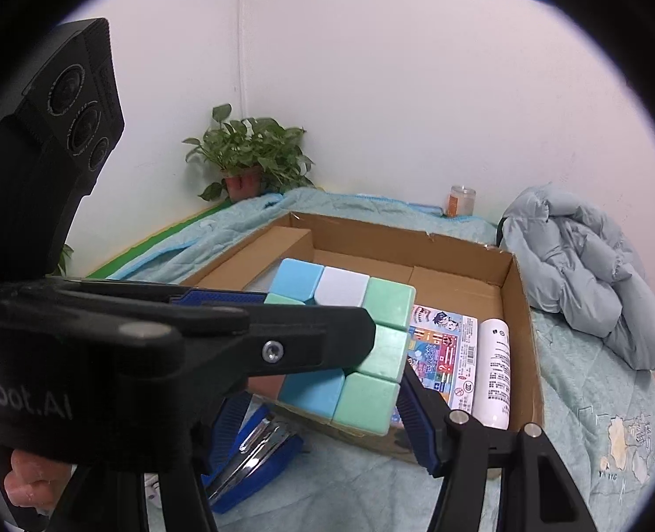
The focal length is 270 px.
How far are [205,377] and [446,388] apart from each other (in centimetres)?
24.3

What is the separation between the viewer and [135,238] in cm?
72.6

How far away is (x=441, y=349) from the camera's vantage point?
0.266m

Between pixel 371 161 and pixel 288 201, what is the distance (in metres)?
0.335

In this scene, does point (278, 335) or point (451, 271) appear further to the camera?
point (451, 271)

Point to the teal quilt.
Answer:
(583, 447)

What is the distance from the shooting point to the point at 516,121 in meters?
0.584

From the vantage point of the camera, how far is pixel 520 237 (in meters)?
0.409

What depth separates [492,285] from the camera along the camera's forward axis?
422 mm

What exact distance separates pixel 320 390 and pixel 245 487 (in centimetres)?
17.6

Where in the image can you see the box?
[522, 320]

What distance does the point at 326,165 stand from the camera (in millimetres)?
946

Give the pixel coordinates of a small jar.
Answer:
(460, 201)

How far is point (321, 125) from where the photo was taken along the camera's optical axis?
86.8 centimetres

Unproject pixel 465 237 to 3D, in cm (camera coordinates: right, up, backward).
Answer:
(37.2, 8.1, -65.7)

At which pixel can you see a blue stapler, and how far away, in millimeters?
(254, 451), 182 millimeters

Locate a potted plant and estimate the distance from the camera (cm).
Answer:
(250,162), 80.4 cm

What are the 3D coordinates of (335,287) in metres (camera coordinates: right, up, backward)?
(0.003, -0.009, -0.106)

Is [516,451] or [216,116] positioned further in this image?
[216,116]

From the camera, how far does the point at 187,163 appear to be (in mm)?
823

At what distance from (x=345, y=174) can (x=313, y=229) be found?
48.8 centimetres

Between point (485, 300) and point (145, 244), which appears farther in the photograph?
point (145, 244)
